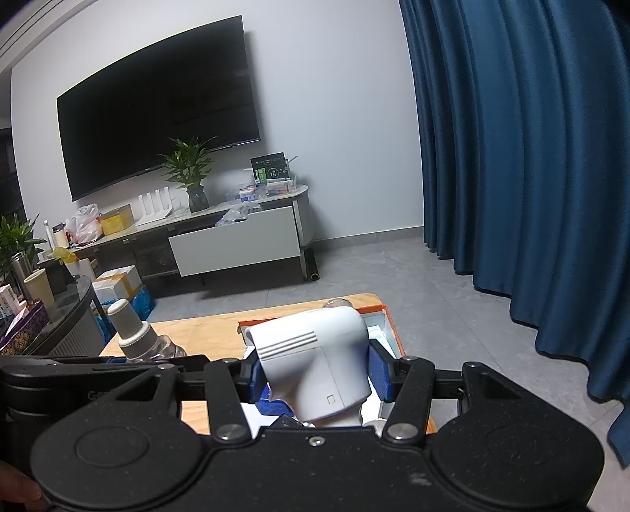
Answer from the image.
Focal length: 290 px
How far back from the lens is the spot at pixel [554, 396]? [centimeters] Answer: Maybe 59.4 cm.
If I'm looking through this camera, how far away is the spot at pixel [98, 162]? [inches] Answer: I'd say 53.3 in.
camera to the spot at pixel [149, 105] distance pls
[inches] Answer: Somewhere near 49.8 in.
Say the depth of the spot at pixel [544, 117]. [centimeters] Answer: 57.5 cm or so.
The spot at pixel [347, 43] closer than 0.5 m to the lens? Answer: no
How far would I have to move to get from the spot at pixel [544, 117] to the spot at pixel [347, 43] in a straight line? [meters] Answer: 1.185 m or so.
